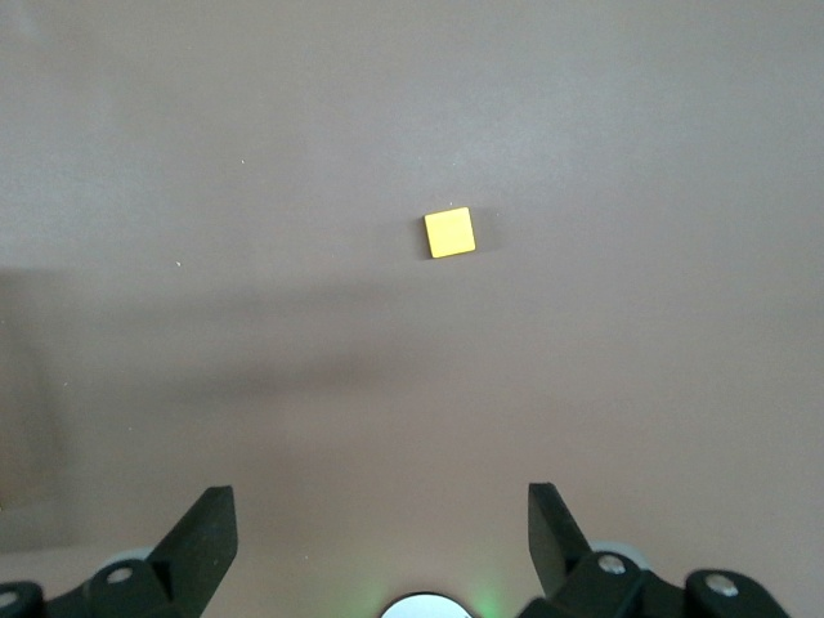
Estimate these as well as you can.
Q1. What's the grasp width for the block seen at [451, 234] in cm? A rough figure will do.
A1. 5cm

